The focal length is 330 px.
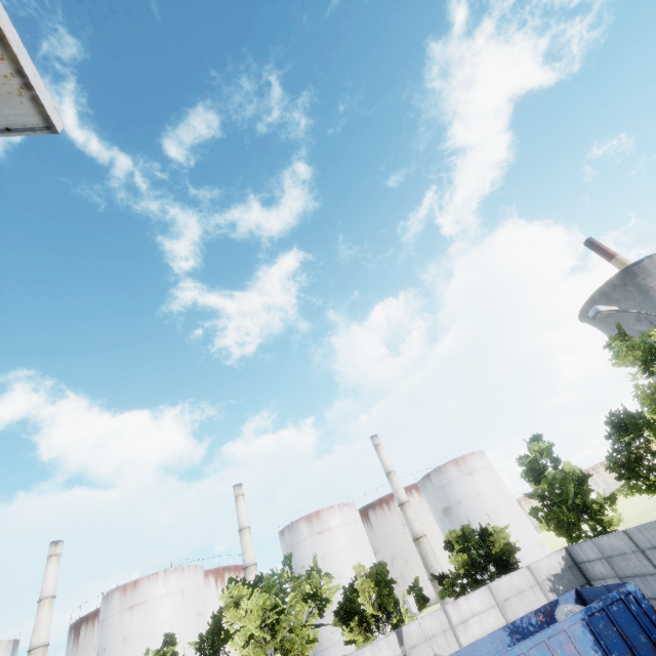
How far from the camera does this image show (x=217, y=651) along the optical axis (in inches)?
836

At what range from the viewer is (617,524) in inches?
806

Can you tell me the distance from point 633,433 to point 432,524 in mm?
73553

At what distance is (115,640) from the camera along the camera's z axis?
39625 millimetres

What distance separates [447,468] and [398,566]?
39593 millimetres

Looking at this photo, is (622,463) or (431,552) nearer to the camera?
(622,463)

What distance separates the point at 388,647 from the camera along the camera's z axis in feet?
57.8

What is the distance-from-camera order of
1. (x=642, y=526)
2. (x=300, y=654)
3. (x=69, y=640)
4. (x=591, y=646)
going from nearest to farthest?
(x=591, y=646)
(x=642, y=526)
(x=300, y=654)
(x=69, y=640)

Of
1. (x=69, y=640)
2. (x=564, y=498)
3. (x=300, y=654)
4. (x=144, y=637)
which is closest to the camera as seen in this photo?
(x=300, y=654)

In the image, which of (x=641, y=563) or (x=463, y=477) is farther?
(x=463, y=477)

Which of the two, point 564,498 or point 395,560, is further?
point 395,560

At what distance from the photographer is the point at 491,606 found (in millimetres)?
18906

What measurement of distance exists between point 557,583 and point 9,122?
28711 mm

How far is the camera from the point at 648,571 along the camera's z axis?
1598 centimetres

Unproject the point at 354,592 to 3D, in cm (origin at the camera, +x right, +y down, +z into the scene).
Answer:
(175, 1772, 2194)

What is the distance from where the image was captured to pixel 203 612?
45.3 metres

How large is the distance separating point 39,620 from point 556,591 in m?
56.9

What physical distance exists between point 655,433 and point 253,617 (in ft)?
84.0

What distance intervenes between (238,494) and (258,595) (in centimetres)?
3386

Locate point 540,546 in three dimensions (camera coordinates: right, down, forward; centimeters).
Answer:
(3023, 3111, 4662)

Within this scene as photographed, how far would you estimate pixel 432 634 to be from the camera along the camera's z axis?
18094 mm

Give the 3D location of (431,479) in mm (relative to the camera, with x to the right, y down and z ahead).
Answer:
(17136, 25150, 54562)

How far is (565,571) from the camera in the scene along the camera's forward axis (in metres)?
20.0
